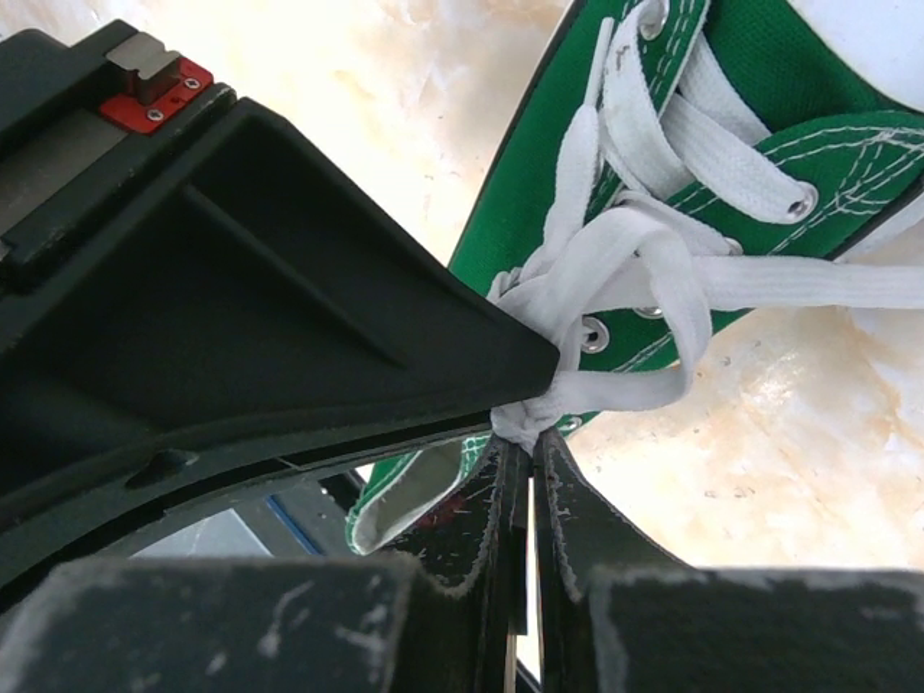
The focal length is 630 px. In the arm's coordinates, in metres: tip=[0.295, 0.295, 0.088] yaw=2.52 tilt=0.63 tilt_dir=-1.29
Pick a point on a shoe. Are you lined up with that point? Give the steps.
Shoe: at (747, 133)
Where the gripper would land, going straight down: (645, 321)
Error right in the image ≈ 0.034 m
Error up in the image ≈ 0.069 m
Image right, in the arm's axes = (cos(yaw), sin(yaw)) = (cos(2.52), sin(2.52)) = (-0.813, 0.582)
Image up, in the arm's axes = (-sin(yaw), cos(yaw)) = (-0.582, -0.813)
Move = error right × image right + error up × image up = 0.034 × (-0.813, 0.582) + 0.069 × (-0.582, -0.813) = (-0.068, -0.036) m
New position = tip + move = (0.295, 0.295) + (-0.068, -0.036) = (0.227, 0.259) m
Distance to move = √((-0.068)² + (-0.036)²) = 0.077 m
Lined up (within 0.02 m)? 0.077 ≥ 0.02, so no
